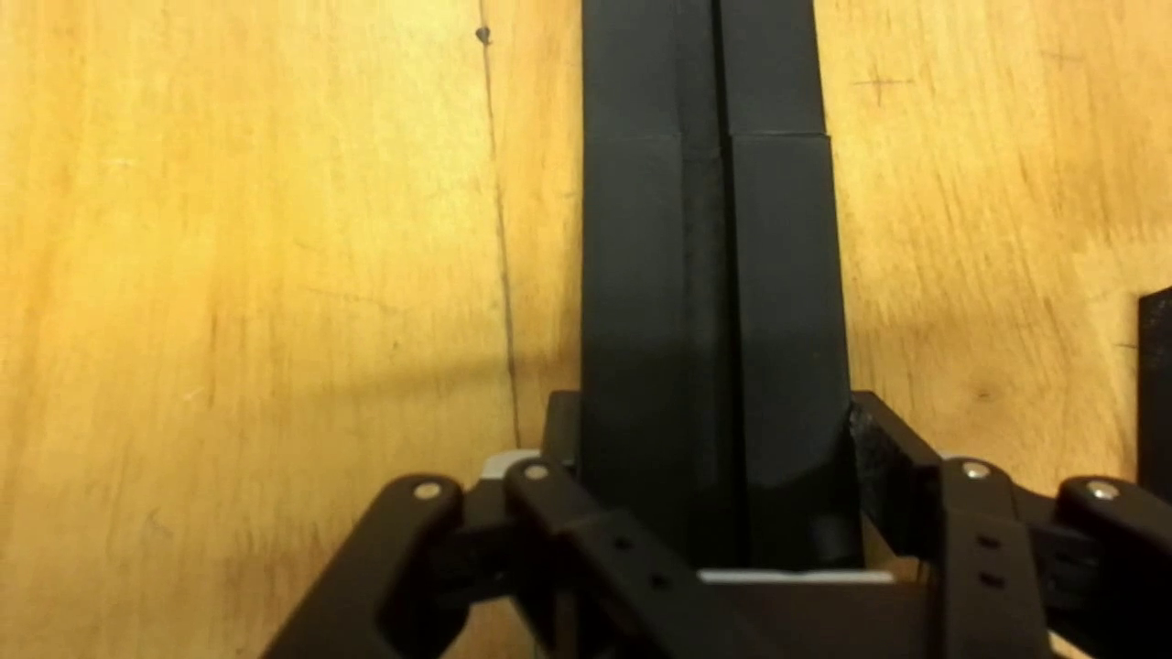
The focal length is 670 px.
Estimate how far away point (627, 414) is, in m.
0.156
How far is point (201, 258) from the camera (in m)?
0.181
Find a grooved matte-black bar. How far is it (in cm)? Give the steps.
Location: (656, 399)
Opposite edges: (582, 286), (726, 278)
Size in the image = √((726 - 582)² + (286 - 278)²) = 144 px
True size ≈ 3.7 cm
Depth = focal length × true size / size in the image = 670 × 3.7 / 144 = 17.2 cm
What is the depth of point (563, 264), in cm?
18.1
